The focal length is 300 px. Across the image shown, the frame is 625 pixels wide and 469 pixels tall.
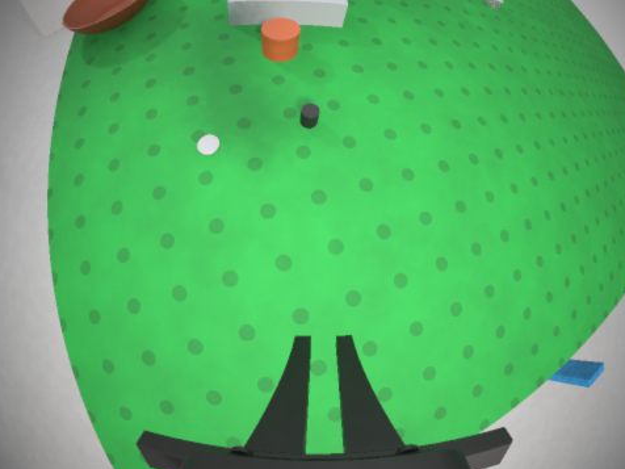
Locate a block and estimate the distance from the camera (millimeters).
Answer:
(286,3), 260 millimeters

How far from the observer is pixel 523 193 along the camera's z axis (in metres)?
0.28

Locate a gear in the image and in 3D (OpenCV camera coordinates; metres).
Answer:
(493, 0), at (0.343, -0.450, 0.363)

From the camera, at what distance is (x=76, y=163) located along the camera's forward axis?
22.9cm

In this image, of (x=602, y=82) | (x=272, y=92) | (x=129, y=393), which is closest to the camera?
(x=129, y=393)

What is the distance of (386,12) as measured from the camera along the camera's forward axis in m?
0.32

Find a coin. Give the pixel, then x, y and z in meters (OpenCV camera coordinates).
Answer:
(208, 145), at (-0.094, -0.080, 0.245)

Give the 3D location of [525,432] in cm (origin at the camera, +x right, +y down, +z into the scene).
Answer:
(107.5, 102.0, 97.9)

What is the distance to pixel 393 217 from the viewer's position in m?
0.25

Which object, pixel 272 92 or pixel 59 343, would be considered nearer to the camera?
pixel 272 92

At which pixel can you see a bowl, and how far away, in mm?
(108,3), 272 mm

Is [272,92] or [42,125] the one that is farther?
[42,125]

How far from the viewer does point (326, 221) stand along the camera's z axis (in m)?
0.24

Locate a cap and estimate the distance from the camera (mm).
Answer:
(309, 116), 245 mm

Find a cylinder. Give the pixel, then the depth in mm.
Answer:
(280, 40), 246 mm

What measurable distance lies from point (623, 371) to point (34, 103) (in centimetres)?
428.8

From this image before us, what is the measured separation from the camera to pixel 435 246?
25.2 centimetres

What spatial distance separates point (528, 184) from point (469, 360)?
0.712 ft

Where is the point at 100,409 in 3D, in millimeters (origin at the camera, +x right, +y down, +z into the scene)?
(-192, 157, 185)

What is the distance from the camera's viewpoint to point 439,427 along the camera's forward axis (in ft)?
0.71

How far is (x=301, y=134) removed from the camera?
26.0 cm

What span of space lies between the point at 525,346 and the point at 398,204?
210 millimetres

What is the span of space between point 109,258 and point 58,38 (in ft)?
7.50
